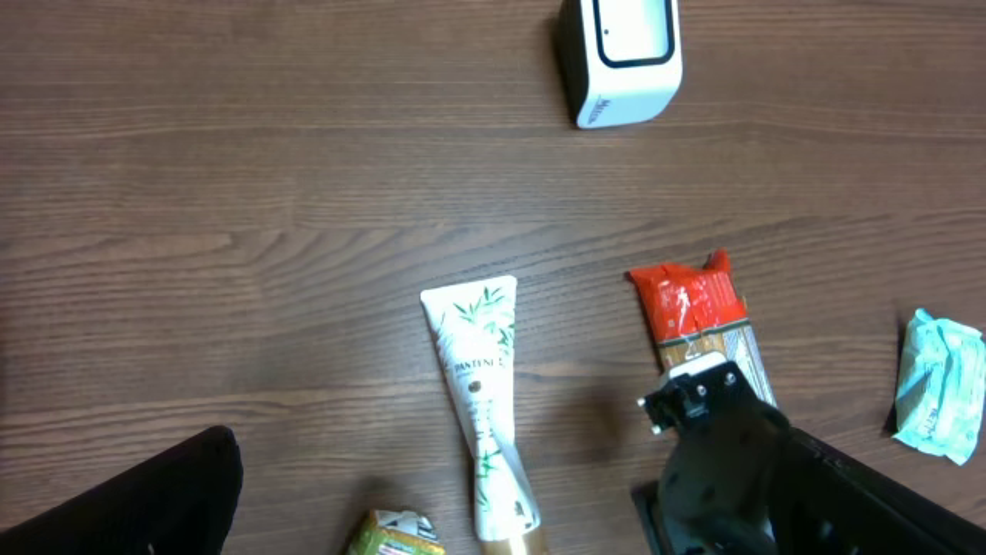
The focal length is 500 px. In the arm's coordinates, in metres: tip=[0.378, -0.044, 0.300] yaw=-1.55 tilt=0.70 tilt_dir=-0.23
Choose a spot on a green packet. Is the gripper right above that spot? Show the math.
Green packet: at (395, 532)
Spot straight below the gripper: (409, 406)
Error right in the image ~ -0.008 m
Error up in the image ~ -0.082 m
Image right, in the arm's axes = (cos(yaw), sin(yaw)) = (cos(-1.55), sin(-1.55)) = (0.021, -1.000)
Image up, in the arm's axes = (-sin(yaw), cos(yaw)) = (1.000, 0.021)
Move = error right * image right + error up * image up = -0.008 * (0.021, -1.000) + (-0.082) * (1.000, 0.021) = (-0.082, 0.006) m
New position = tip + move = (0.378, -0.044) + (-0.082, 0.006) = (0.296, -0.038) m
Length of the move = sqrt((-0.082)**2 + 0.006**2) = 0.082 m
Lined up (within 0.02 m)? 0.082 >= 0.02, so no
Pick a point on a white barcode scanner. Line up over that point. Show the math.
White barcode scanner: at (618, 39)
Spot straight below the gripper: (409, 406)
Error right in the image ~ 0.153 m
Error up in the image ~ 0.296 m
Image right, in the arm's axes = (cos(yaw), sin(yaw)) = (cos(-1.55), sin(-1.55)) = (0.021, -1.000)
Image up, in the arm's axes = (-sin(yaw), cos(yaw)) = (1.000, 0.021)
Move = error right * image right + error up * image up = 0.153 * (0.021, -1.000) + 0.296 * (1.000, 0.021) = (0.299, -0.147) m
New position = tip + move = (0.378, -0.044) + (0.299, -0.147) = (0.677, -0.191) m
Length of the move = sqrt(0.299**2 + (-0.147)**2) = 0.333 m
Lined up already (within 0.02 m)? 0.333 >= 0.02, so no
